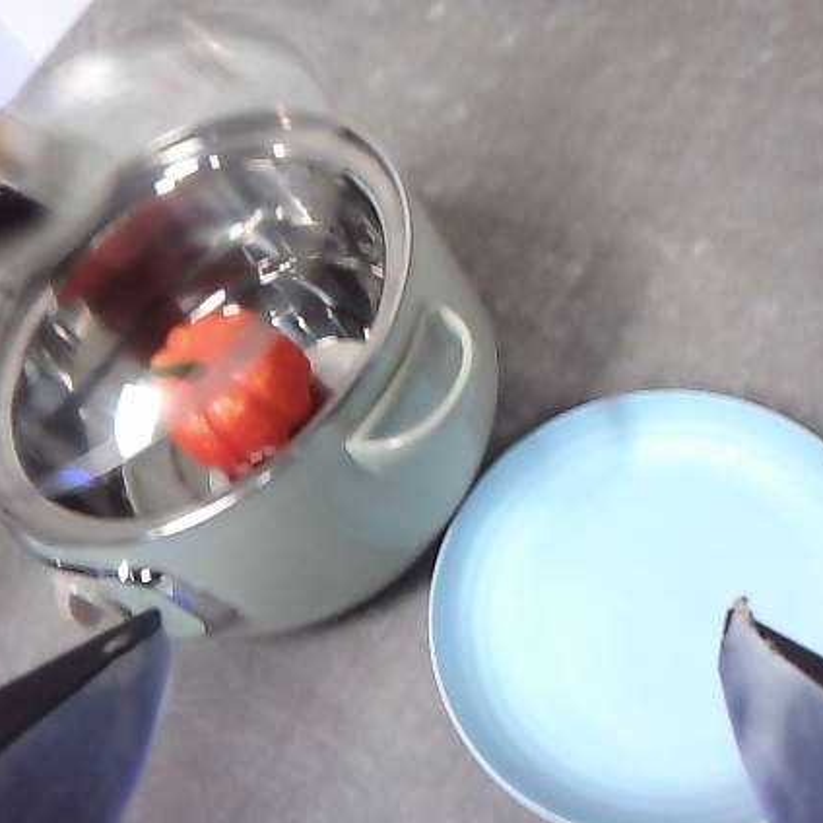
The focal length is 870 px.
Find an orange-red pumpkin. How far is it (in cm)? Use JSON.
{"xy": [241, 395], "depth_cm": 40.1}
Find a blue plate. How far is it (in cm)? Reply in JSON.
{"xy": [664, 612], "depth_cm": 39.1}
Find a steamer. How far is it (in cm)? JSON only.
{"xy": [375, 488], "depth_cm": 37.2}
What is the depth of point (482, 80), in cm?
60.1
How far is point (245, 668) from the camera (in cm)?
46.4
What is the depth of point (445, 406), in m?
0.337
